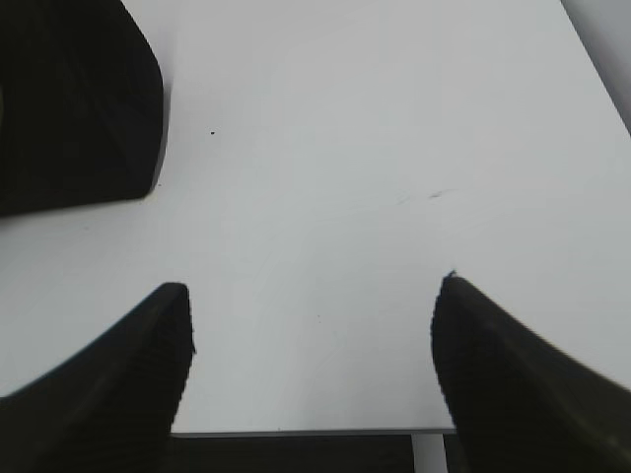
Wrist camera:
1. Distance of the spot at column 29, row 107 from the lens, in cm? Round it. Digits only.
35
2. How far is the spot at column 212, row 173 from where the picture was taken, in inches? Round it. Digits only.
17
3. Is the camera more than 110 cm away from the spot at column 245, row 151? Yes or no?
No.
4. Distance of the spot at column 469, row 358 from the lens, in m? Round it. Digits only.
0.10
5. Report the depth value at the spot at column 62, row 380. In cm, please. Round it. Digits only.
8
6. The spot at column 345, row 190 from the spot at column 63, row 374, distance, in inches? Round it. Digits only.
13
